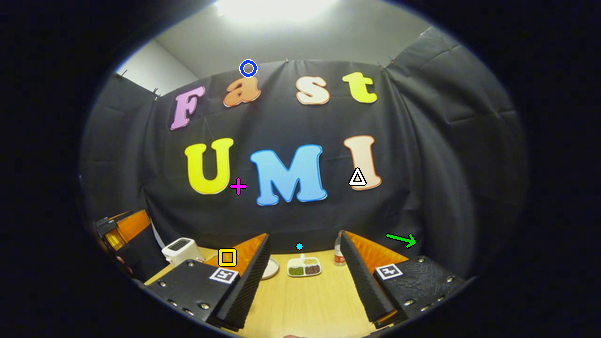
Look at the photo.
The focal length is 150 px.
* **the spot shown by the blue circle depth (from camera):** 702 mm
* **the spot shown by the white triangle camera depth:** 733 mm
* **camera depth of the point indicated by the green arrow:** 625 mm
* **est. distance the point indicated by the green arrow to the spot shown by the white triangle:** 624 mm
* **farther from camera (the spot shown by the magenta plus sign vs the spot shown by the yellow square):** the spot shown by the magenta plus sign
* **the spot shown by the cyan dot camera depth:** 745 mm
